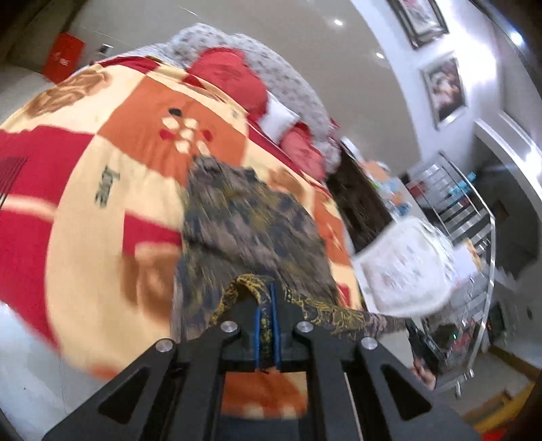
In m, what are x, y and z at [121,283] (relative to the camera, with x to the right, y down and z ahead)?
(-0.135, 0.049, 0.161)

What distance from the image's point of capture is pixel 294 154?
1.09 metres

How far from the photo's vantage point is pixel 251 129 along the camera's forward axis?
58.6cm

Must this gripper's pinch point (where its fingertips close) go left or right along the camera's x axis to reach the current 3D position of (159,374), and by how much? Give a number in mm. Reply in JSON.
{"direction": "left", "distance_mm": 33}

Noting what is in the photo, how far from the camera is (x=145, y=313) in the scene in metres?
0.17

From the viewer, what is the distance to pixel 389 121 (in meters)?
1.45

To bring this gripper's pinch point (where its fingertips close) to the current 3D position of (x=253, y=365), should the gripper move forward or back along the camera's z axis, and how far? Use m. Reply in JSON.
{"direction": "back", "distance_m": 0.066}

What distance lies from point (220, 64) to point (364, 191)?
48.86 inches

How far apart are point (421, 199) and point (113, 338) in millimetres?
2952

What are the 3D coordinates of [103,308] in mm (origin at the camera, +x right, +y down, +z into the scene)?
(-139, 67, 134)

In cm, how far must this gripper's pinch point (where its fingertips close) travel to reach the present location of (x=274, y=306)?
3.7

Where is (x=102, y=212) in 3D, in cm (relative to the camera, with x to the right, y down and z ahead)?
(-16.8, -2.0, 17.0)

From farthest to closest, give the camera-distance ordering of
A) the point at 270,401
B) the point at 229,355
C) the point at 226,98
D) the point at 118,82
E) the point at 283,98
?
the point at 283,98 > the point at 226,98 > the point at 118,82 > the point at 270,401 > the point at 229,355

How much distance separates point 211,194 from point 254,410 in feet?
1.04

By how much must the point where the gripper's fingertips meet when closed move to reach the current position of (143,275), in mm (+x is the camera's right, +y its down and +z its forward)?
(-123, 10, 57)

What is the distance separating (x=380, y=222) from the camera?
48.04 inches

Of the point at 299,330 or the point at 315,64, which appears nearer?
the point at 299,330

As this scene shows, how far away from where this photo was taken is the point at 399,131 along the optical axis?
5.086 feet

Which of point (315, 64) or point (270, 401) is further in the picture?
point (315, 64)

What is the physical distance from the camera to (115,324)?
13.6 centimetres

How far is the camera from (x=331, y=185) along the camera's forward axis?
1.60 m

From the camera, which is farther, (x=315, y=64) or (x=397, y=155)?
(x=397, y=155)

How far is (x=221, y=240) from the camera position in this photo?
0.28 m

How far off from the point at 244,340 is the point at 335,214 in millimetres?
905

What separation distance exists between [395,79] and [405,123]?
51.9 cm

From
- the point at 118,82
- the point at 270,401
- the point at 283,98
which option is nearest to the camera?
the point at 270,401

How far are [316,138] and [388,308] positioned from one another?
1.09 meters
